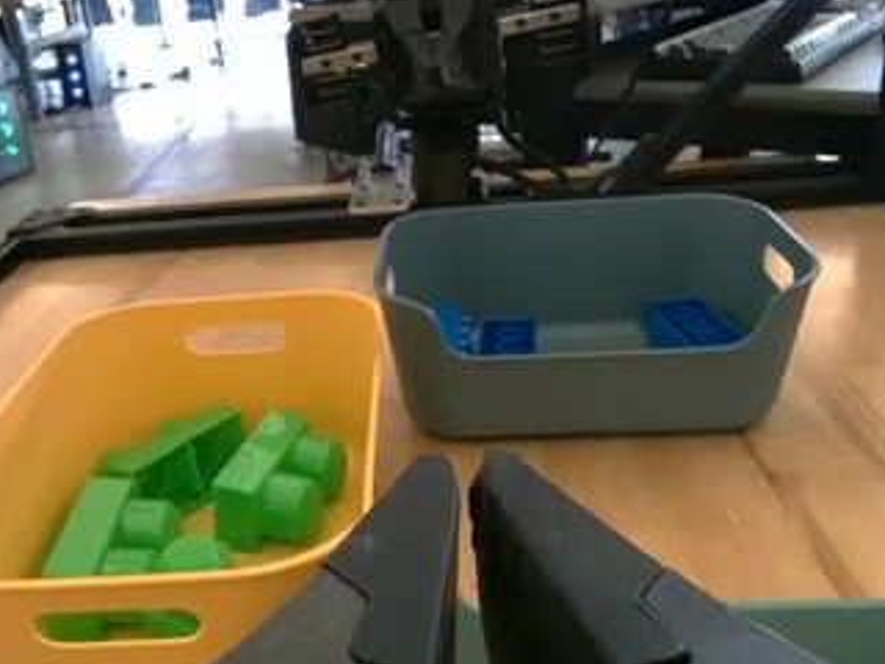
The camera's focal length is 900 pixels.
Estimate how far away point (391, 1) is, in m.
0.535
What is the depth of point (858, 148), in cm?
78.4
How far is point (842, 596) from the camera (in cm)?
32.5
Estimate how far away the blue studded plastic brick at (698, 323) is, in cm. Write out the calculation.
Actual size ≈ 4.6 cm
Endpoints: (643, 323), (728, 323)
Size in pixels = 728 − 643 = 85 px
Depth = focal length × actual size / size in pixels = 900 × 4.6 / 85 = 48.7 cm
